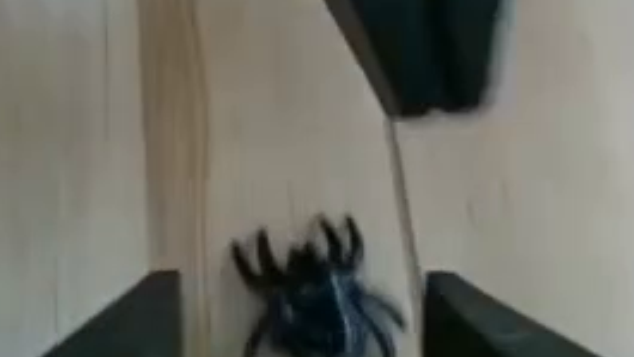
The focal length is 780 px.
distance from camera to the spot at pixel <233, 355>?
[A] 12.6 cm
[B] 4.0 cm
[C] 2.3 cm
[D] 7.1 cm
A
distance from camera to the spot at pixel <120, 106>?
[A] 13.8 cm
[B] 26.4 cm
A
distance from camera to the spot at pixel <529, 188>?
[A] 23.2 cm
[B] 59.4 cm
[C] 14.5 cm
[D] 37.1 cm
C
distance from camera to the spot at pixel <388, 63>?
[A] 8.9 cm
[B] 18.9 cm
A
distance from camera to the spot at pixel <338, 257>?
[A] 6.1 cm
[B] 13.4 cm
B
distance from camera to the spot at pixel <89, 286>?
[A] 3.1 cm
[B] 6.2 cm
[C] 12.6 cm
C
